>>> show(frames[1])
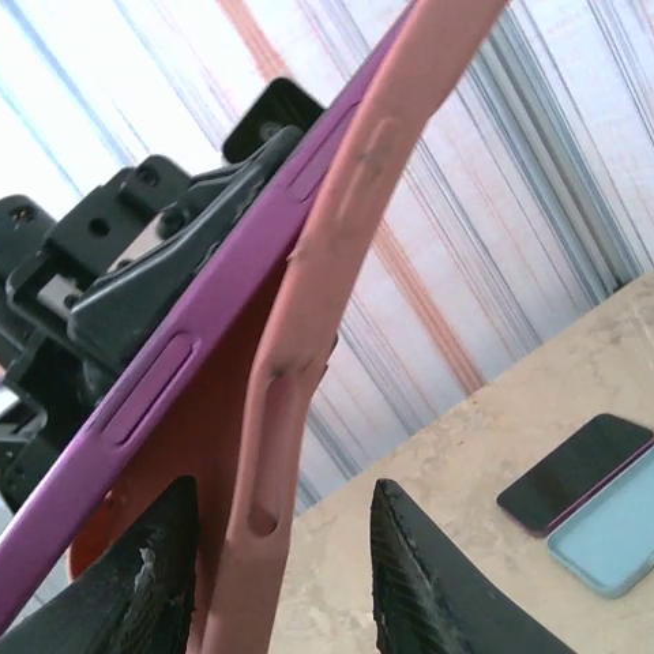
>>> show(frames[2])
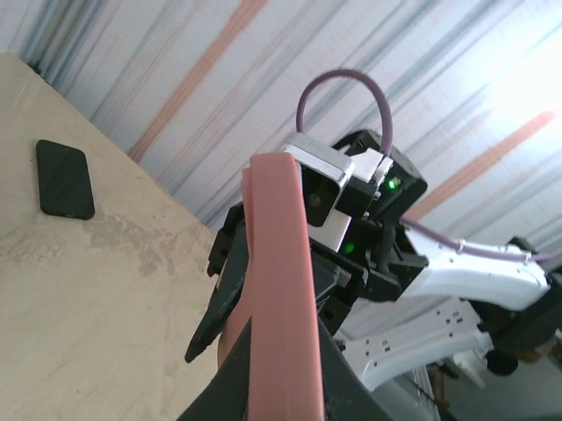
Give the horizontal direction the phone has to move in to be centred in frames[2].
Right
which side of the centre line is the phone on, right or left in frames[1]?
Right
